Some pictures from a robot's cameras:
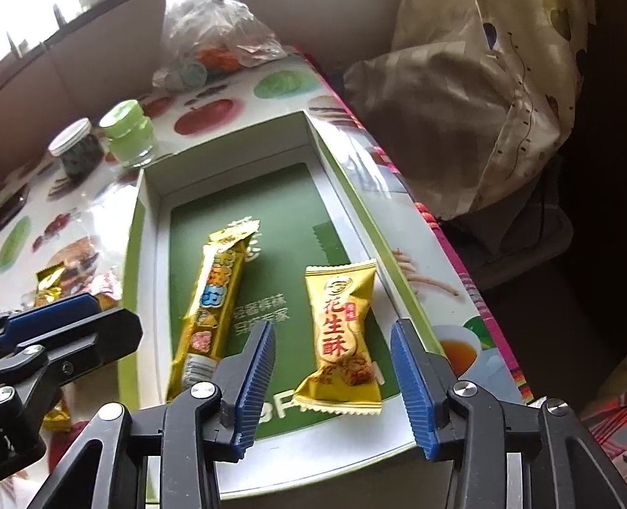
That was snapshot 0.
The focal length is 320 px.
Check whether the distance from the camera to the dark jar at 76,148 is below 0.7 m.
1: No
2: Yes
2: Yes
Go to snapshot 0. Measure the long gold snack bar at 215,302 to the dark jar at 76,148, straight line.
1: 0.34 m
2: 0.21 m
1: 0.34 m
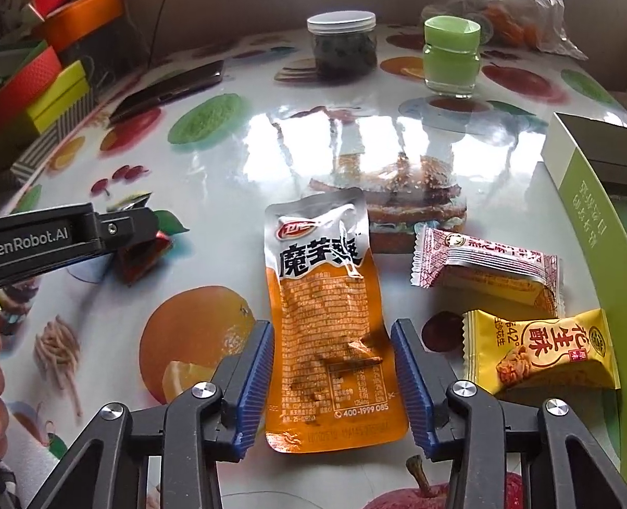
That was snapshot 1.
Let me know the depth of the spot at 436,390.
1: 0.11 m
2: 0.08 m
2: 0.08 m
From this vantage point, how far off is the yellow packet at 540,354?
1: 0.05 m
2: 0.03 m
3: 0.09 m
3: 0.09 m
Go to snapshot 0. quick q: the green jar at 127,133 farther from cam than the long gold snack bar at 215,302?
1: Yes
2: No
1: Yes
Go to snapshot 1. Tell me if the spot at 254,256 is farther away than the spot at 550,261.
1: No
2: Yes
2: Yes
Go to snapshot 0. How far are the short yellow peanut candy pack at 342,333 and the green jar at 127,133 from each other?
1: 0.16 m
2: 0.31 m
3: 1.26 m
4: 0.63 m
2: 0.31 m
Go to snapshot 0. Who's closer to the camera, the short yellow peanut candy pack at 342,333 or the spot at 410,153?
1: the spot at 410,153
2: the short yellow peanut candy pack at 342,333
2: the short yellow peanut candy pack at 342,333
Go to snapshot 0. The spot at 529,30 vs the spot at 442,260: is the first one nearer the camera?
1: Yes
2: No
2: No
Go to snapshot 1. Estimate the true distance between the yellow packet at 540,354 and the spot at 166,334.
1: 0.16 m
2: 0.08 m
1: 0.16 m
